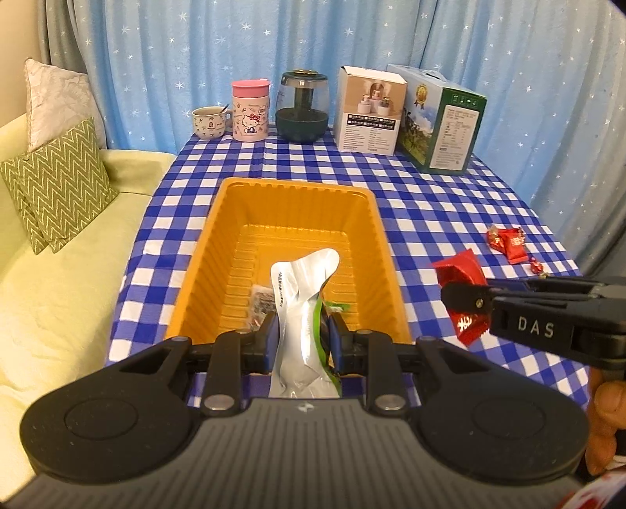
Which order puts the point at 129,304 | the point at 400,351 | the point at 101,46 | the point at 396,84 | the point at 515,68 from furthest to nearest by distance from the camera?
1. the point at 101,46
2. the point at 515,68
3. the point at 396,84
4. the point at 129,304
5. the point at 400,351

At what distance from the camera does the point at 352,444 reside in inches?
1.86

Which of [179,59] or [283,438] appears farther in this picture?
[179,59]

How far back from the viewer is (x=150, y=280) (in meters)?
0.342

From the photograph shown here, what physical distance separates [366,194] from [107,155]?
111.5cm

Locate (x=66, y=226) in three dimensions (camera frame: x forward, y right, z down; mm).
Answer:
(802, -875, -75)

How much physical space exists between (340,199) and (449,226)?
0.218 m

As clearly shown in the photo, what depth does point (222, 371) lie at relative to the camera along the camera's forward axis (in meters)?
0.073

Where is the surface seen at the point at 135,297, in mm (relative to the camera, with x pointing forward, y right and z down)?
(320, -215, 63)

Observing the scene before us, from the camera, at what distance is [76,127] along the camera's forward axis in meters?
0.777

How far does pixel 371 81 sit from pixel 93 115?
1111mm

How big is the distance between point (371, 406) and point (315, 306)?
87 millimetres

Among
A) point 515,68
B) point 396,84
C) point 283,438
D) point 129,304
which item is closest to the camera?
point 283,438

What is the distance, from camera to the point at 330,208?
41.9 centimetres

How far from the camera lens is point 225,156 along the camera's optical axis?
587 millimetres

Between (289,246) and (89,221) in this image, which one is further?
(89,221)

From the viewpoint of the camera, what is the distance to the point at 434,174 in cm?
60.3

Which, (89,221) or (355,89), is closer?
(355,89)

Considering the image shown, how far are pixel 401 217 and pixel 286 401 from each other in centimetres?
45.7

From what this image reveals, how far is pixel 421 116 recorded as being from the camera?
55.8cm

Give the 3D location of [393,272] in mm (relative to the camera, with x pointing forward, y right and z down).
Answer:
(302, 94, 27)

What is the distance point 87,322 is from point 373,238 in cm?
77.3

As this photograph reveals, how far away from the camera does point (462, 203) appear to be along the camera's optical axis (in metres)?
0.527
